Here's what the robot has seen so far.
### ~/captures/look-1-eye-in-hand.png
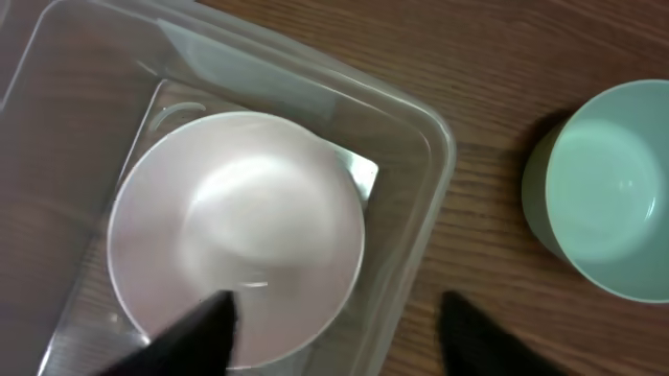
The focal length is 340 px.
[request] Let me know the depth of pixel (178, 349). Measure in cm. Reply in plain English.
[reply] Along the camera's viewing axis, pixel (178, 349) is 6.3cm out.
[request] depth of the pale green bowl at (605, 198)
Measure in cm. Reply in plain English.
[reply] Looking through the camera, the pale green bowl at (605, 198) is about 22.6cm away.
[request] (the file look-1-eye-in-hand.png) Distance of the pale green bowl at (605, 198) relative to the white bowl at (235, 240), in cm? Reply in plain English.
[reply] The distance separating the white bowl at (235, 240) and the pale green bowl at (605, 198) is roughly 24.0cm.
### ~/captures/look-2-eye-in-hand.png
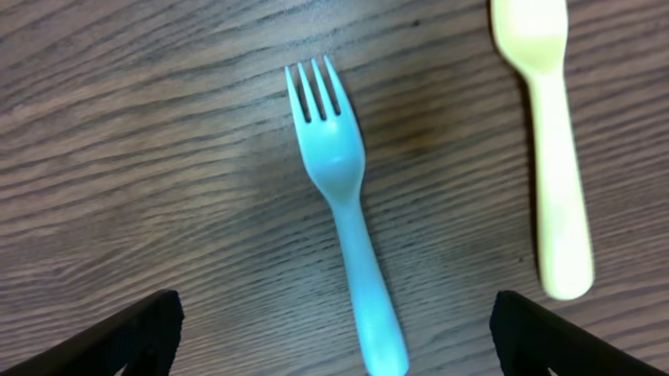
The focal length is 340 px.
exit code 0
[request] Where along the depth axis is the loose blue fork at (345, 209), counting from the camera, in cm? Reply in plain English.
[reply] From the viewpoint of this photo, the loose blue fork at (345, 209) is 13.9cm away.
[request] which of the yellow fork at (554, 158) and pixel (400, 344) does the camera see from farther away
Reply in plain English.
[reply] Of the two, the yellow fork at (554, 158) and pixel (400, 344), the farther is pixel (400, 344).
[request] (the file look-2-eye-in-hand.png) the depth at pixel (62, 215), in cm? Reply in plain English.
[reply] Pixel (62, 215) is at a depth of 15.8cm.
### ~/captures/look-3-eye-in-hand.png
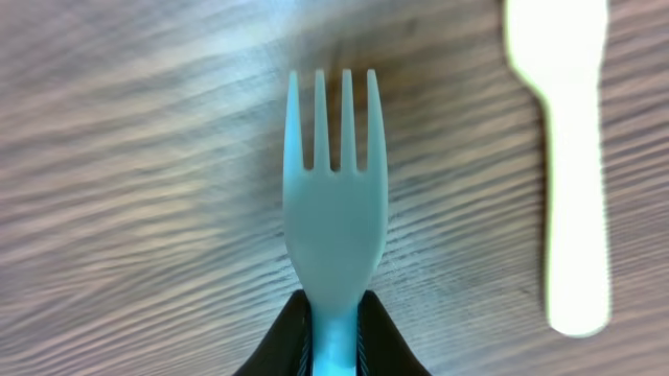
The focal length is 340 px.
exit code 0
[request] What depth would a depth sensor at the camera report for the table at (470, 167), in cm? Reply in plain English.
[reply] The estimated depth of the table at (470, 167) from the camera is 11.8cm.
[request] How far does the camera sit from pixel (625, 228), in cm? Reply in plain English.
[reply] The distance between the lens and pixel (625, 228) is 12.9cm.
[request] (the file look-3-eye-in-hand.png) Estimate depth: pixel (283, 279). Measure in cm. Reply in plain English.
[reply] Pixel (283, 279) appears at a camera distance of 13.5cm.
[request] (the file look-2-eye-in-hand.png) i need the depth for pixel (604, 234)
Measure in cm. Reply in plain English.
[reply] Pixel (604, 234) sits 15.2cm from the camera.
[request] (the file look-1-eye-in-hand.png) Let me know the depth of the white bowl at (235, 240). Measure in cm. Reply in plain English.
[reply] The distance between the lens and the white bowl at (235, 240) is 17.4cm.
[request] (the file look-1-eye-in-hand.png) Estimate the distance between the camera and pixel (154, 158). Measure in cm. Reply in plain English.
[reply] By my estimate, pixel (154, 158) is 16.1cm from the camera.
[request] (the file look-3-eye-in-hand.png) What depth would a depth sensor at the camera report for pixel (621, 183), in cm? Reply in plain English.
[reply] The camera sees pixel (621, 183) at a depth of 12.2cm.
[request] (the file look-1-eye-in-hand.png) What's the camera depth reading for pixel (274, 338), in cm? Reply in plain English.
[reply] The z-distance from the camera to pixel (274, 338) is 15.9cm.
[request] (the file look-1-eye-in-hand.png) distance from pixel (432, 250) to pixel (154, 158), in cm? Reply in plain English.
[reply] The vector from pixel (432, 250) to pixel (154, 158) has a length of 17.3cm.
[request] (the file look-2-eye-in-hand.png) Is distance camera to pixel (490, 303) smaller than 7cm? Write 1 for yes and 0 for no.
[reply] 0
